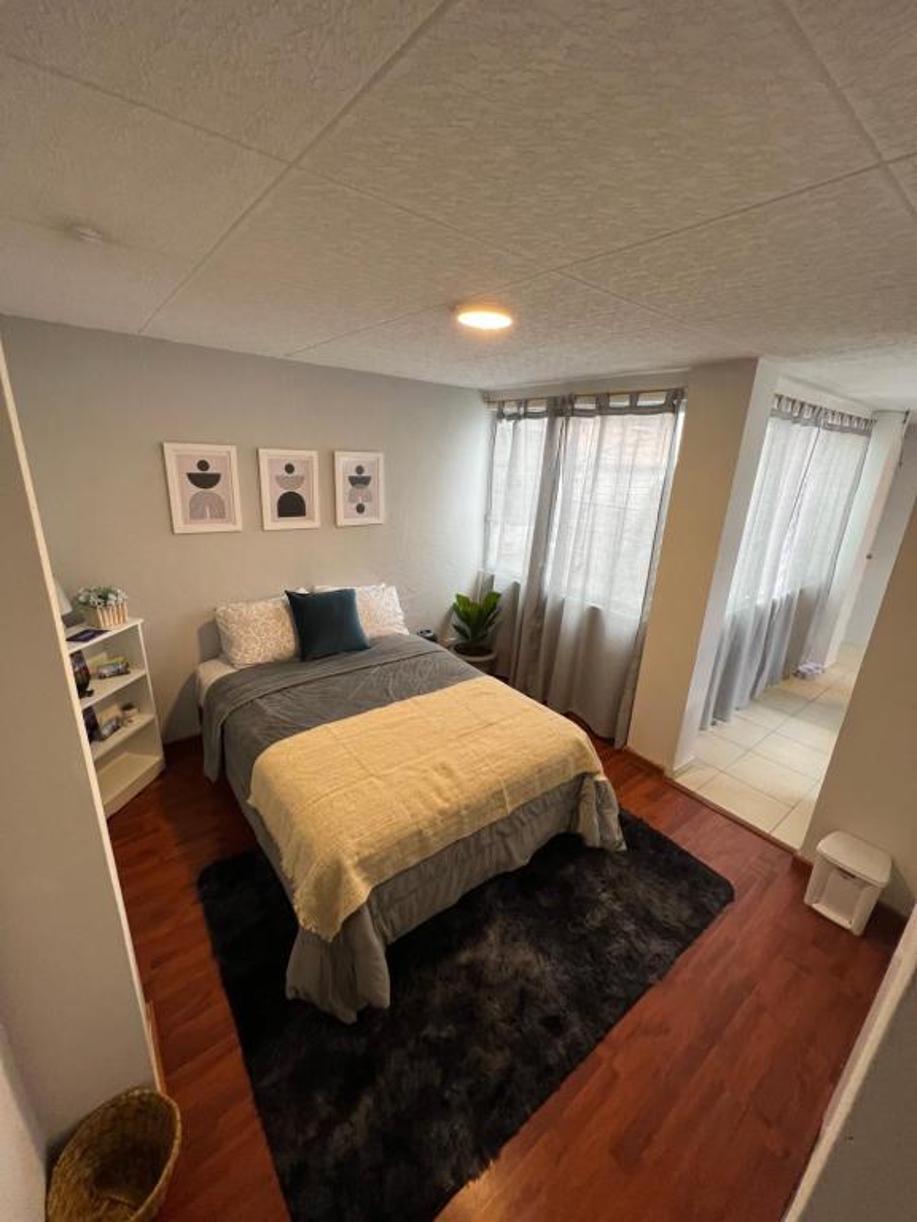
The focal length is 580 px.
Operator: The blue throw pillow at (327, 622) to the white pillow at (376, 610), how far?
A: 0.19 metres B: 0.36 metres
Robot: B
Operator: The yellow bed blanket at (413, 790) to the bed at (392, 794), how far?
A: 0.11 metres B: 0.17 metres C: 0.07 metres
Robot: C
Operator: The spot at (664, 915) to the spot at (608, 533), how far?
A: 3.31 metres B: 0.88 metres C: 1.70 metres D: 0.45 metres
Robot: C
Operator: The spot at (519, 987) to the spot at (594, 619), how far?
A: 1.22 metres B: 1.78 metres C: 2.59 metres
Robot: B
Operator: The yellow bed blanket at (413, 790) — depth?
A: 8.06 metres B: 1.86 metres C: 3.88 metres D: 0.90 metres
Robot: B
